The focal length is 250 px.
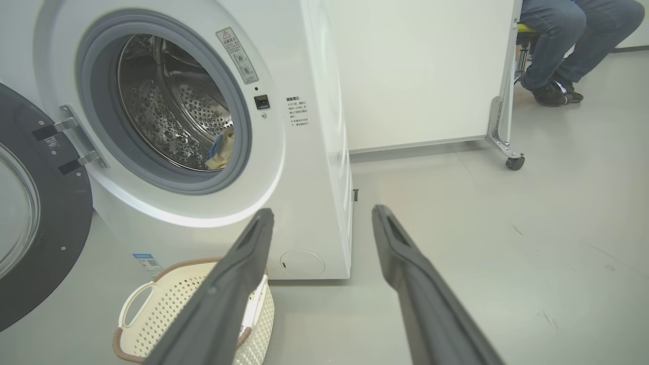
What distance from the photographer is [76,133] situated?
1.512 feet

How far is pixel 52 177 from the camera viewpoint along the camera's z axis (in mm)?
427

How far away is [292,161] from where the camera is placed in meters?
0.439

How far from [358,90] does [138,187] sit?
0.808m

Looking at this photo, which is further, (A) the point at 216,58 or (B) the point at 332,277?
(B) the point at 332,277

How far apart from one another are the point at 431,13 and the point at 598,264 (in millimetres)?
875

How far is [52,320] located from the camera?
26.68 inches

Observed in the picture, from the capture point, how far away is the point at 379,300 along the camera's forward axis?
22.69 inches

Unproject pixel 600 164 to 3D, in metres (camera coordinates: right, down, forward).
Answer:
(1.028, -0.056, 0.872)

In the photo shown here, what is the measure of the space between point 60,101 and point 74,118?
1.46 inches

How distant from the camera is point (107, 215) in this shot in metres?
0.584

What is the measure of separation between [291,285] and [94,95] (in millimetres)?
580

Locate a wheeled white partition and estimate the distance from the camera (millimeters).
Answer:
(421, 76), 960 millimeters

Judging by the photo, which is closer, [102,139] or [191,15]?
[191,15]

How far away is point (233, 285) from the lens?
0.069 metres

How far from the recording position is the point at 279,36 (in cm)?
33.4

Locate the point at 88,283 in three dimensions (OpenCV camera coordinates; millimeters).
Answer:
(-765, 340, 789)

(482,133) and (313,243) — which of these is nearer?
(313,243)
